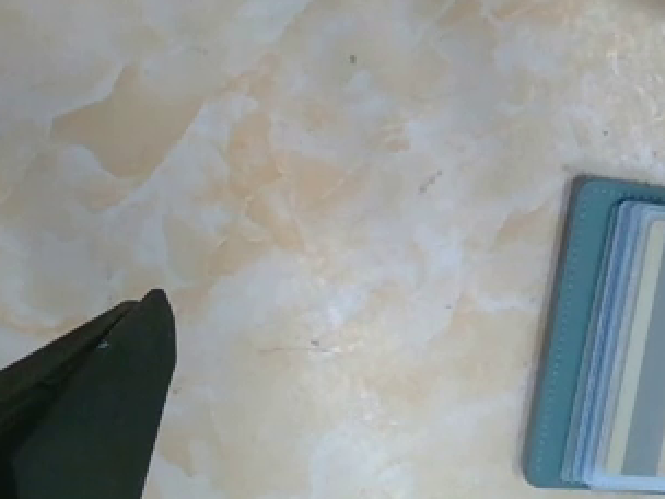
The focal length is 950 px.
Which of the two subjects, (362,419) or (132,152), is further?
(362,419)

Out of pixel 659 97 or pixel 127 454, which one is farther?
pixel 659 97

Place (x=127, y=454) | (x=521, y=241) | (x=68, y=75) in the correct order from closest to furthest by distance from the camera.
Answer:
(x=127, y=454)
(x=68, y=75)
(x=521, y=241)

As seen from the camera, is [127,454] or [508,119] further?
[508,119]

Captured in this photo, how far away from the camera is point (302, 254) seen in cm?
29.7

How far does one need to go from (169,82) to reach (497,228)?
11.0 cm

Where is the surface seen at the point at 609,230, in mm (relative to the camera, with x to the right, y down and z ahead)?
(89, -6, 294)

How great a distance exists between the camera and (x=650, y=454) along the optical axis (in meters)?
0.306

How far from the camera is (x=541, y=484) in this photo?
313mm

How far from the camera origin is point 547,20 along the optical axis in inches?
11.32

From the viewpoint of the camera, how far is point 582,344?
0.302 meters

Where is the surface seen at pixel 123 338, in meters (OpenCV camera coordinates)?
(-0.028, 0.012, 0.132)

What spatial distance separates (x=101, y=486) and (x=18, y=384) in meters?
0.022

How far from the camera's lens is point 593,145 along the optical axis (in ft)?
0.973

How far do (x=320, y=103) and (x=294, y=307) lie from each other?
0.064m

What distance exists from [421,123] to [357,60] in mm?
28

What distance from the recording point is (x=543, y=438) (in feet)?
1.015

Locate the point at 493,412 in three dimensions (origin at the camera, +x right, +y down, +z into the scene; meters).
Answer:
(0.054, 0.054, 0.313)

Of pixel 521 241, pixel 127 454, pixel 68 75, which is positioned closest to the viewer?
pixel 127 454

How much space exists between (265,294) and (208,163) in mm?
44

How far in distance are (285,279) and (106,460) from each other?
17.4 cm

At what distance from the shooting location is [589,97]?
293 mm

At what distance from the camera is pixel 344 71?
286mm
